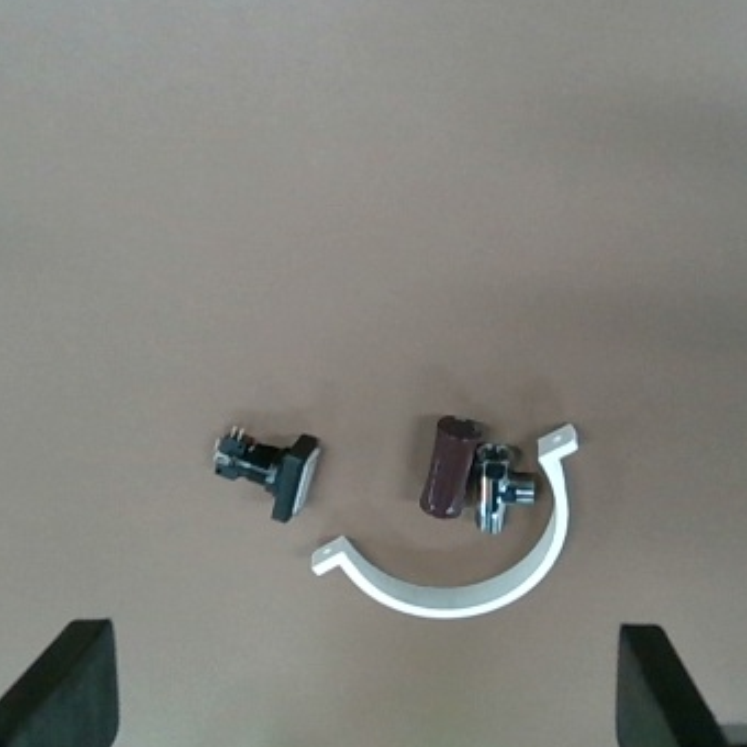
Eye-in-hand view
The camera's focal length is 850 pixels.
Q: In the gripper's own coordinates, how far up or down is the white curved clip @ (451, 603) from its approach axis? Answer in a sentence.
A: You'd move 14.9 cm down.
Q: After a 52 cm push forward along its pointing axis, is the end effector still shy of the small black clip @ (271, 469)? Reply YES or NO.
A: NO
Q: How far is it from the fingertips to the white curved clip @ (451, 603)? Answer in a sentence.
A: I'd put it at 44.0 cm.
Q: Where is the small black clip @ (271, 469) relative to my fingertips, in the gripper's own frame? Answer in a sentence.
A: Move the gripper 8.6 cm to the left, 4.8 cm down and 38.3 cm forward.
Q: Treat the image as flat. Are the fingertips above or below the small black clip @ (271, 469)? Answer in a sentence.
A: In the image, the fingertips are below the small black clip @ (271, 469).
